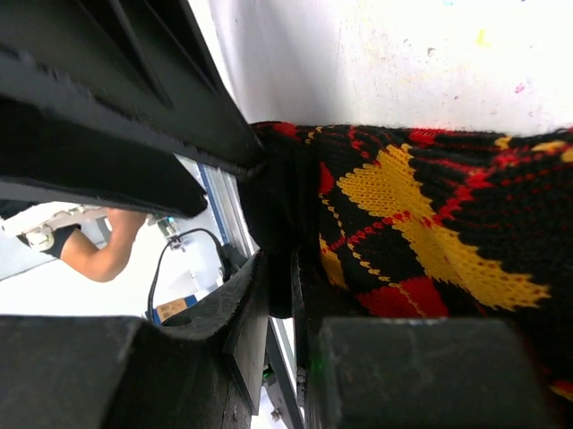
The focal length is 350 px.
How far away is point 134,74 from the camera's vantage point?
0.093 meters

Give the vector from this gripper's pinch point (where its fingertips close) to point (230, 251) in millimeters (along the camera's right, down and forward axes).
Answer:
(-49, 15, 151)

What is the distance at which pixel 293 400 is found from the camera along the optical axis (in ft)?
1.039

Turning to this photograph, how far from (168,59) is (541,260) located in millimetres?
104

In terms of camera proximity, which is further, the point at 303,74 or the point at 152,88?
the point at 303,74

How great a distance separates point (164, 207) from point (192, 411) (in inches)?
3.59

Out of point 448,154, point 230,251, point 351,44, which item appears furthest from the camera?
point 230,251

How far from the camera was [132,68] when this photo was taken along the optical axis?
9.3cm

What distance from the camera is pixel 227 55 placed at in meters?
0.170

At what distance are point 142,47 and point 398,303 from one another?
0.100m

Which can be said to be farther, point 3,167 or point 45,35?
point 3,167

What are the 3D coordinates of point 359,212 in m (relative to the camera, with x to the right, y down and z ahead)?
(0.018, 0.000, 0.097)

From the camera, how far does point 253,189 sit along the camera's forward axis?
130 millimetres

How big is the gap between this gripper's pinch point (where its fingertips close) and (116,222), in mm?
597

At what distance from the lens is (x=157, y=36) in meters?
0.103

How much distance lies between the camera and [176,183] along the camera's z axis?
14.5 centimetres

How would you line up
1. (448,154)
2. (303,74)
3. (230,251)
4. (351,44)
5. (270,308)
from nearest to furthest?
(448,154)
(351,44)
(303,74)
(270,308)
(230,251)

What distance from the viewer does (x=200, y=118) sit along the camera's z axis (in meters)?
0.104

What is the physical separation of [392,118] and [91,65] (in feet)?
0.248

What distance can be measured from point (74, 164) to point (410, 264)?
11.4 cm

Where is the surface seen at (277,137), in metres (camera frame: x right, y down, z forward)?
(-0.006, -0.026, 0.122)

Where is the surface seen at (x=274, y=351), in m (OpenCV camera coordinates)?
(-0.017, 0.119, 0.300)

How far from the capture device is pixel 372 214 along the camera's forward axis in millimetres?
92

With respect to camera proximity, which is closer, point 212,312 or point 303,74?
point 212,312

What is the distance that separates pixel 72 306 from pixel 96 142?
1.900 meters

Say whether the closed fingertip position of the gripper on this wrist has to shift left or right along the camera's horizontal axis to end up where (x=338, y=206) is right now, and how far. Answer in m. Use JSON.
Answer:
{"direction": "right", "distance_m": 0.019}

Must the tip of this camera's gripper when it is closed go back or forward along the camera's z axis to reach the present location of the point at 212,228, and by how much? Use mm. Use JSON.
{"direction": "forward", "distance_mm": 191}
